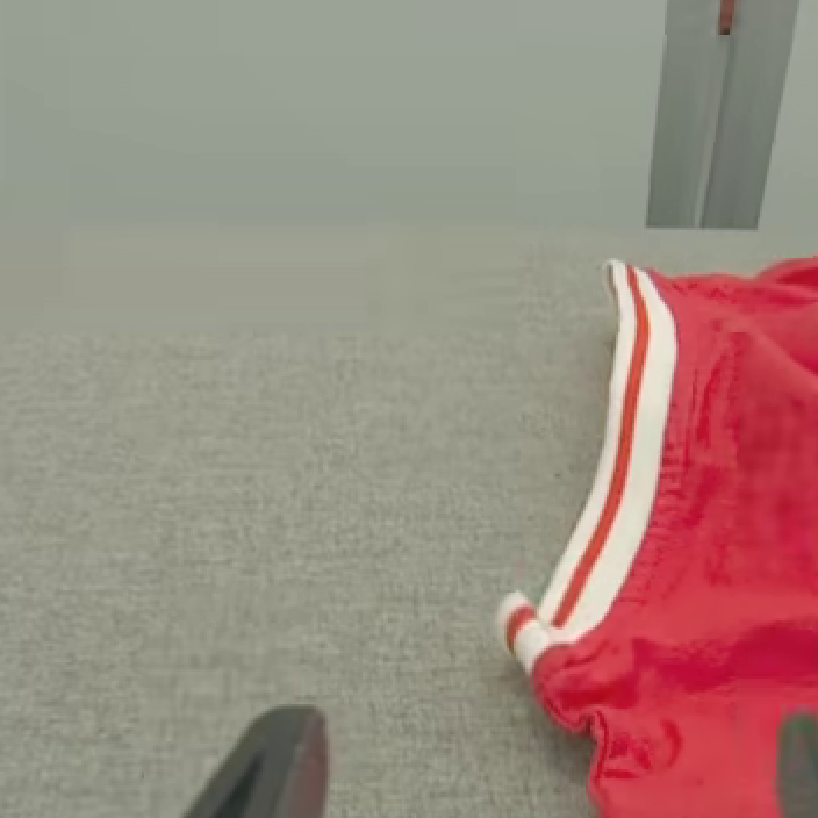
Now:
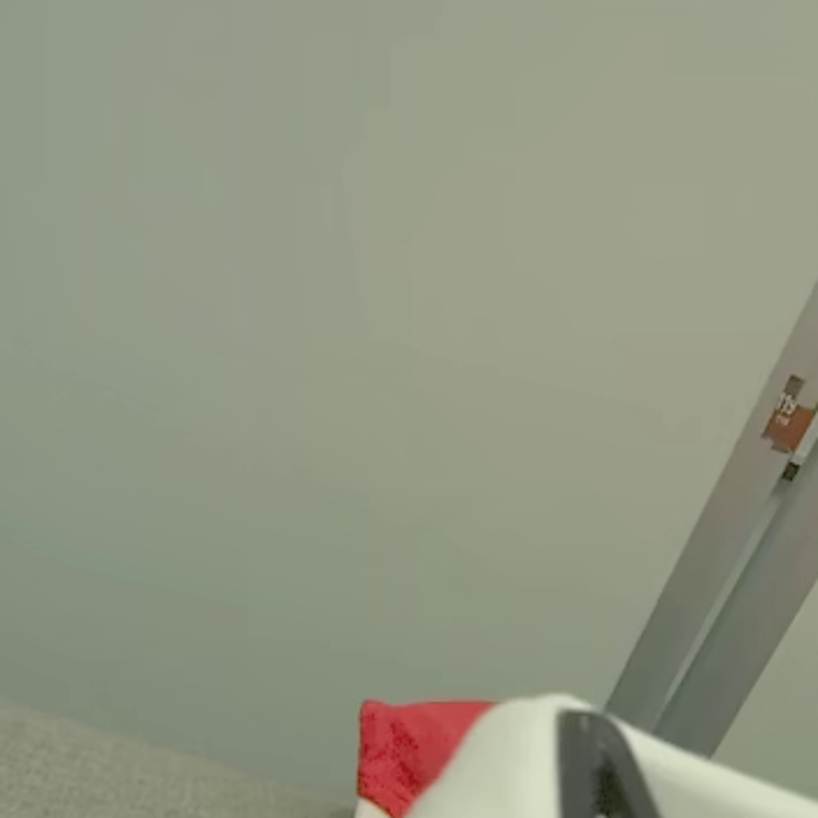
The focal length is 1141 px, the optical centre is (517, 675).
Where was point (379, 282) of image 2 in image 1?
out of view
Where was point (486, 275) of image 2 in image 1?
out of view
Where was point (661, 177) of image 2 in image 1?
out of view
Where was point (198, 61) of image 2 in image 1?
out of view
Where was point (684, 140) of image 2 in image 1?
out of view
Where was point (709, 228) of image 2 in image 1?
out of view
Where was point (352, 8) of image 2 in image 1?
out of view
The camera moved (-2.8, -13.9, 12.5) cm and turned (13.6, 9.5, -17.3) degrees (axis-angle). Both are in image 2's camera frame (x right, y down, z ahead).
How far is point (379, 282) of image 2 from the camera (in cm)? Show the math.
Same point in image 1: out of view, so can't triangulate
Depth by eye ≈ 55.2 cm
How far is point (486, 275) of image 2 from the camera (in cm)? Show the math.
Same point in image 1: out of view, so can't triangulate
Depth by eye ≈ 55.2 cm
